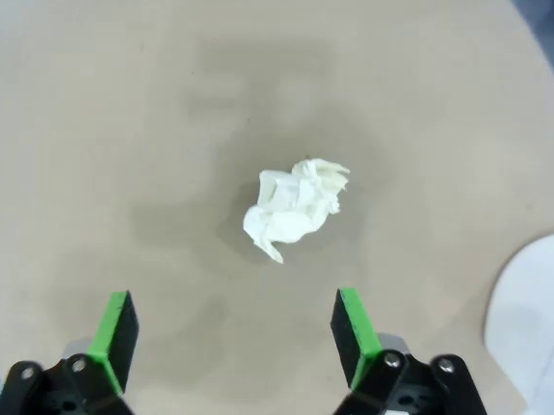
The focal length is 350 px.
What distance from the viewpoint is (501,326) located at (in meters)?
0.24

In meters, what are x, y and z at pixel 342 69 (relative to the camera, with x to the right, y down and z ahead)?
(0.041, -0.085, 0.203)

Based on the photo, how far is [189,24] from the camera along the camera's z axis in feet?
0.62

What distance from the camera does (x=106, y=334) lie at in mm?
100

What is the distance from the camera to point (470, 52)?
0.20 metres

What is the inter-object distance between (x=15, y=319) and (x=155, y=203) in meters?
0.19

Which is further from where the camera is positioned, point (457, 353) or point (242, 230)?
point (457, 353)

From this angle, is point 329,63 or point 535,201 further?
point 535,201

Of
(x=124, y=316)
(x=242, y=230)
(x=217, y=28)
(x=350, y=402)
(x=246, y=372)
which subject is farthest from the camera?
(x=246, y=372)

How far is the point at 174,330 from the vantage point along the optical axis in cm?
25.1

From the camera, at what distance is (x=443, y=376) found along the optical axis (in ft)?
0.28

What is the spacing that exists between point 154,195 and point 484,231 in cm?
24.5

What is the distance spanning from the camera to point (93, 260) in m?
0.23

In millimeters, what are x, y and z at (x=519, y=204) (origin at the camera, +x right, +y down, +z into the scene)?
(198, -4, 237)

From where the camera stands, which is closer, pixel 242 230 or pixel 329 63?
pixel 329 63

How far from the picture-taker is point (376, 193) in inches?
8.97

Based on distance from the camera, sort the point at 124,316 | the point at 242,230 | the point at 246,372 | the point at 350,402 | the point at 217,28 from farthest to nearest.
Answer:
the point at 246,372
the point at 242,230
the point at 217,28
the point at 124,316
the point at 350,402

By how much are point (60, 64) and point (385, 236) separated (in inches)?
9.97

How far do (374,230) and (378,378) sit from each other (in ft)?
0.51

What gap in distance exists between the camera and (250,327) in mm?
253

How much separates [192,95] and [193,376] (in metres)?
0.22

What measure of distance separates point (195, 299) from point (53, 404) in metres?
0.17

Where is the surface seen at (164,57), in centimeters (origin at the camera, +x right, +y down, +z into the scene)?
(-6.8, -9.3, 19.4)
